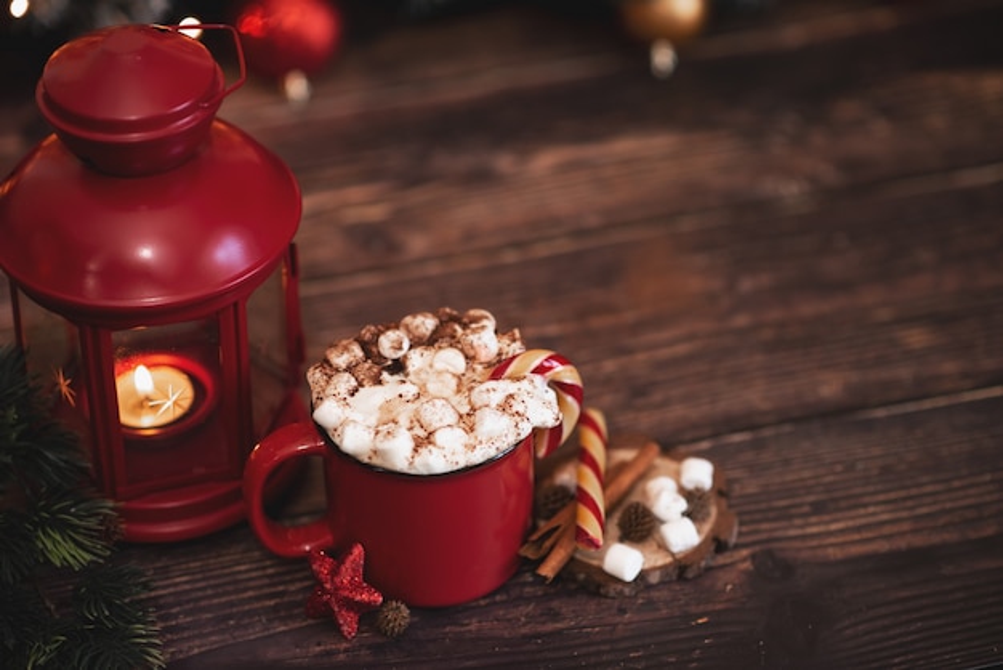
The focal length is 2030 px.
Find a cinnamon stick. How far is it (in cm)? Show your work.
Location: (566, 515)
Edge pixels: (537, 566), (657, 444)
Size in the image = √((657 - 537)² + (566 - 444)²) = 171 px
True size ≈ 7.0 cm
Depth = focal length × true size / size in the image = 2030 × 7.0 / 171 = 83.1 cm
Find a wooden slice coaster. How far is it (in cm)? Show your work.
Location: (644, 520)
Edge pixels: (539, 494), (737, 520)
Size in the image = √((737 - 539)² + (520 - 494)²) = 200 px
True size ≈ 8.3 cm
Depth = focal length × true size / size in the image = 2030 × 8.3 / 200 = 84.2 cm
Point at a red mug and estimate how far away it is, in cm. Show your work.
Location: (404, 516)
Edge pixels: (244, 488), (523, 539)
Size in the image = √((523 - 244)² + (539 - 488)²) = 284 px
True size ≈ 11.1 cm
Depth = focal length × true size / size in the image = 2030 × 11.1 / 284 = 79.3 cm
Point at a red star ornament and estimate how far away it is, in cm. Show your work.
Location: (342, 590)
Edge pixels: (335, 560), (350, 638)
Size in the image = √((350 - 335)² + (638 - 560)²) = 79 px
True size ≈ 3.1 cm
Depth = focal length × true size / size in the image = 2030 × 3.1 / 79 = 79.7 cm
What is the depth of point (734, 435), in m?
0.908
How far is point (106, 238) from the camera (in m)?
0.758
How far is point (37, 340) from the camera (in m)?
0.825
